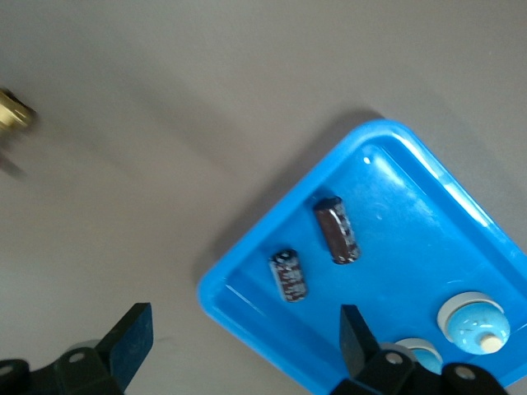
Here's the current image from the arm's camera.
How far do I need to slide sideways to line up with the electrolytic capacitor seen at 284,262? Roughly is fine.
3 centimeters right
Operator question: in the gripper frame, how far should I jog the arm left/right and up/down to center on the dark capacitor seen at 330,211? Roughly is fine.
7 centimeters right / 4 centimeters up
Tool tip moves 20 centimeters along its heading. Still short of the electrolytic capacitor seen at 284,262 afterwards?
Nope
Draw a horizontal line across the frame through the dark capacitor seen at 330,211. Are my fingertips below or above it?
Below
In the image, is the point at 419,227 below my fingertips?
Nope
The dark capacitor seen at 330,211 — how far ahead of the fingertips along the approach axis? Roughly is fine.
13 centimeters
